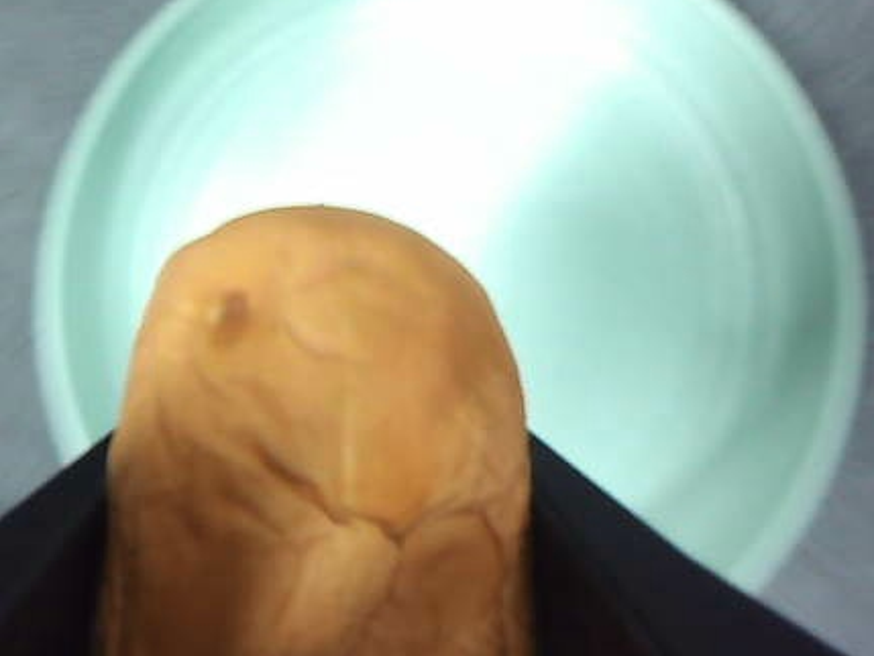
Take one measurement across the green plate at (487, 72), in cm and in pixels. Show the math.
Actual size ≈ 19.7 cm
Opposite edges: (75, 138), (863, 289)
Apparent size = √((863 − 75)² + (289 − 138)²) = 802 px
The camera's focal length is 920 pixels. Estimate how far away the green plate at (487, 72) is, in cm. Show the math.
Depth = focal length × actual size / apparent size = 920 × 19.7 / 802 = 22.6 cm
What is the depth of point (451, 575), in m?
0.087
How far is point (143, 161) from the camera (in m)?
0.252
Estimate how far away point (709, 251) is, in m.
0.242
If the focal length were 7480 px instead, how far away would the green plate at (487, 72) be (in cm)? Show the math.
Depth = focal length × actual size / apparent size = 7480 × 19.7 / 802 = 183.7 cm
